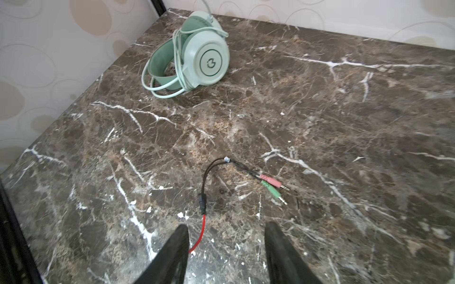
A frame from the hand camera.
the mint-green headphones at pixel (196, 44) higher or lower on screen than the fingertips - Higher.
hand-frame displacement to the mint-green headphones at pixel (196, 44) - Left 5 cm, up 10 cm and forward 29 cm.
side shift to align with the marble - Right 19 cm.
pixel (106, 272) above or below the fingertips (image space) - Below.
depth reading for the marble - 29 cm.
